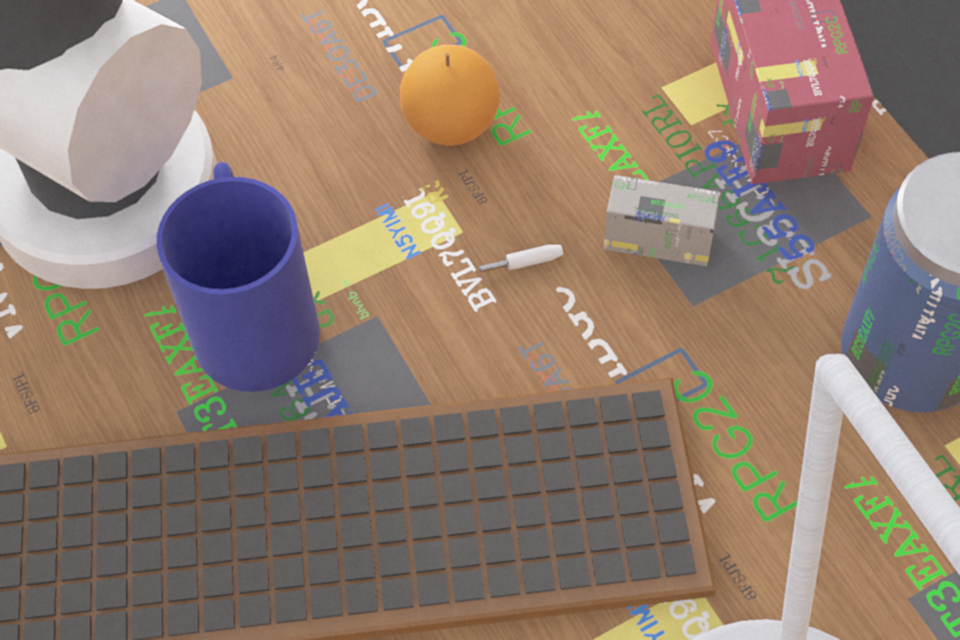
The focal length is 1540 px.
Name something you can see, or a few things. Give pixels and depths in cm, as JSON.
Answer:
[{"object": "plug", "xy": [526, 258], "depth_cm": 93.6}]

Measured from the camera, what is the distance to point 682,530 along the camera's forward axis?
834 millimetres

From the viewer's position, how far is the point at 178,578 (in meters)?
0.826

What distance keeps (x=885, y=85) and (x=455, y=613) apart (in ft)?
4.494

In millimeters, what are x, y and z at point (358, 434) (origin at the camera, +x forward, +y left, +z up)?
(868, 69, -65)

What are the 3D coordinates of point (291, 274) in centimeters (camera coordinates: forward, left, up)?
(83.1, 10.2, 2.5)

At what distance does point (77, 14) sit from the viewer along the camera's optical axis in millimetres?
796

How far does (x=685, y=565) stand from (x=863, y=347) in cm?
16.2

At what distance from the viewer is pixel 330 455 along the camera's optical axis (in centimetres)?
86.5

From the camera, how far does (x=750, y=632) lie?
2.636ft

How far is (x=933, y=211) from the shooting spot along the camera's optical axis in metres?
0.779

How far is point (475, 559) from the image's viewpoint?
0.828 metres

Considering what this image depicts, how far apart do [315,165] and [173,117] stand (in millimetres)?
124

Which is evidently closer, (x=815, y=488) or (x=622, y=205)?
(x=815, y=488)

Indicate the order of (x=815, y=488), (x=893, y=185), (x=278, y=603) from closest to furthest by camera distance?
1. (x=815, y=488)
2. (x=278, y=603)
3. (x=893, y=185)

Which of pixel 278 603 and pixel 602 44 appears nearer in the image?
pixel 278 603

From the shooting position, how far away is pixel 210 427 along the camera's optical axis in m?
0.891

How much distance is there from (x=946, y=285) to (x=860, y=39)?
4.363 feet
